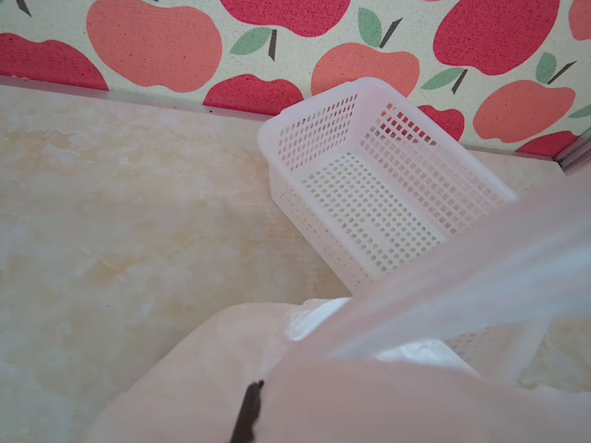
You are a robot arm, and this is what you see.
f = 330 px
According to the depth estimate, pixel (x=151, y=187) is 43 cm from the camera.
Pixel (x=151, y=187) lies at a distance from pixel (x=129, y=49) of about 21 cm.
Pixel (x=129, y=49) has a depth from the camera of 47 cm.
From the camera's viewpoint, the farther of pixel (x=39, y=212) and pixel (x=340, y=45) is pixel (x=340, y=45).
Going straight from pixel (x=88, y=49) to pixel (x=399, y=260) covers 54 cm.
